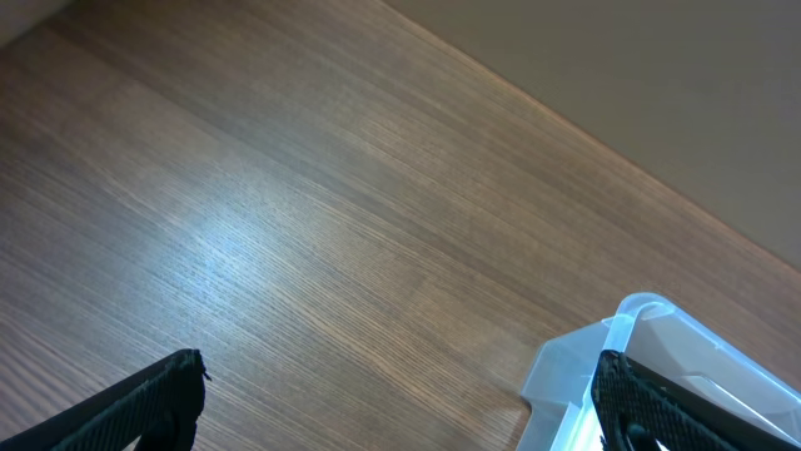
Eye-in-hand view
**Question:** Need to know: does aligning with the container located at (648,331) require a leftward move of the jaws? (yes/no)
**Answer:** No.

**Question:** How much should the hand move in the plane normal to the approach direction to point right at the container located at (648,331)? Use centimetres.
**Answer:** Right: 18.8 cm, then down: 13.5 cm.

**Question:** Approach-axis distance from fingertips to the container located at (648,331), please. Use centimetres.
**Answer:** 17.1 cm.

